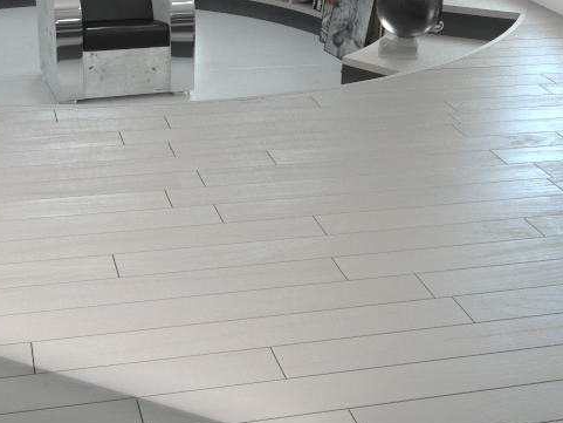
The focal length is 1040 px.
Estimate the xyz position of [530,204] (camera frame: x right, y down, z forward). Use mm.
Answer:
(774, -24, 3270)

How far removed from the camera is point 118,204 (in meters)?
3.12

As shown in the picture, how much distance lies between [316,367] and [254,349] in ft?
0.50

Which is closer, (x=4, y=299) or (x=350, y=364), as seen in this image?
(x=350, y=364)

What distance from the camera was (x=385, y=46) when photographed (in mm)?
5227

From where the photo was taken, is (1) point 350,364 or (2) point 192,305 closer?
(1) point 350,364

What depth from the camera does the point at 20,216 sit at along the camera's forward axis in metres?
3.02

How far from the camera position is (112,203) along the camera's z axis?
3.13m

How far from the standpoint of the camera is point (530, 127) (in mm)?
3909

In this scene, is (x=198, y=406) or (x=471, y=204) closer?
(x=198, y=406)

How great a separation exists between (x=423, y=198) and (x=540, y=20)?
250 centimetres

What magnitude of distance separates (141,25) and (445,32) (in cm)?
174

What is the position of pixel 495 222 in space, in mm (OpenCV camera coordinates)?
(639, 29, 3143)

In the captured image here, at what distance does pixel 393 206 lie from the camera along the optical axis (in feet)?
10.5

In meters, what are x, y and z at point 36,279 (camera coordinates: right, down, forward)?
(-0.63, 0.17, 2.69)

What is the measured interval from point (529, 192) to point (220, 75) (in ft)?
11.5

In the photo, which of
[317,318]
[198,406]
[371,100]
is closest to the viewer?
[198,406]

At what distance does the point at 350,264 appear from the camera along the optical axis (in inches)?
112

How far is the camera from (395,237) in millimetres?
3017

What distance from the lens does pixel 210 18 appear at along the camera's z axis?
25.7 ft

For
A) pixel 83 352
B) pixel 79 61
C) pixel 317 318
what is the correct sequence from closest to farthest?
pixel 83 352
pixel 317 318
pixel 79 61

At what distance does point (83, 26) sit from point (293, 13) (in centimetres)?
216

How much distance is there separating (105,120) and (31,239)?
0.97m
